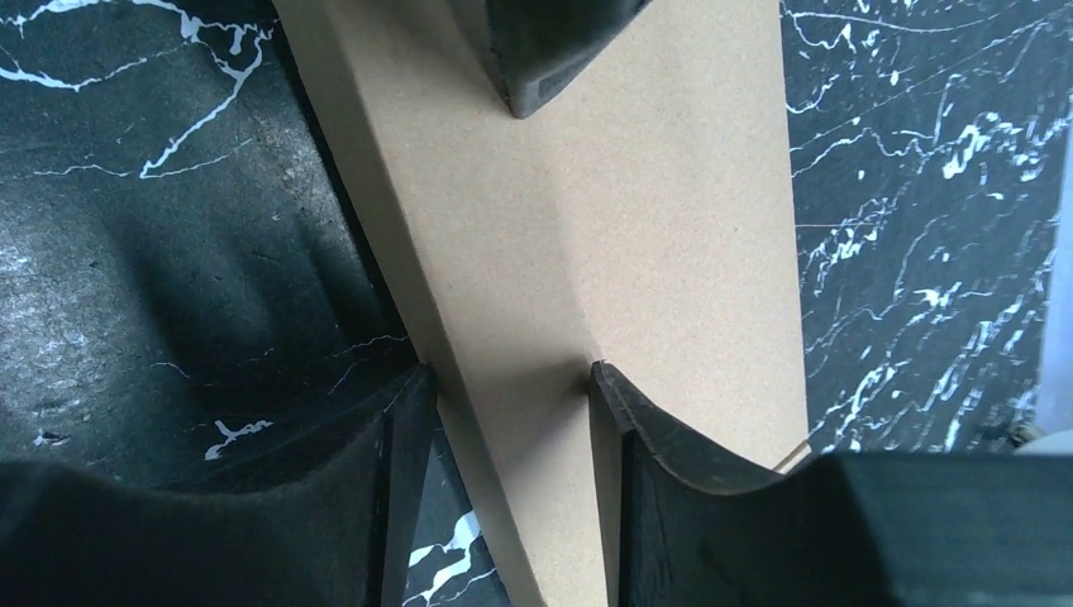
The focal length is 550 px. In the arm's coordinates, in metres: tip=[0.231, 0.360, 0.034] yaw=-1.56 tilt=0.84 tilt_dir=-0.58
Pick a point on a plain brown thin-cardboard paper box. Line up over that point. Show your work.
Plain brown thin-cardboard paper box: at (578, 228)
Going straight down, the gripper lands at: (508, 374)
Error right in the picture ≈ 0.013 m
Error up in the picture ≈ 0.040 m
Picture right, in the arm's axes = (cos(yaw), sin(yaw)) = (cos(-1.56), sin(-1.56)) = (0.011, -1.000)
Picture up, in the arm's axes = (-sin(yaw), cos(yaw)) = (1.000, 0.011)
Move = error right * picture right + error up * picture up = 0.013 * (0.011, -1.000) + 0.040 * (1.000, 0.011) = (0.040, -0.013) m
Goal = tip + move = (0.231, 0.360) + (0.040, -0.013) = (0.271, 0.347) m
Length of the move = sqrt(0.040^2 + (-0.013)^2) = 0.042 m
Lined up before the move (within 0.02 m)? 0.042 >= 0.02, so no
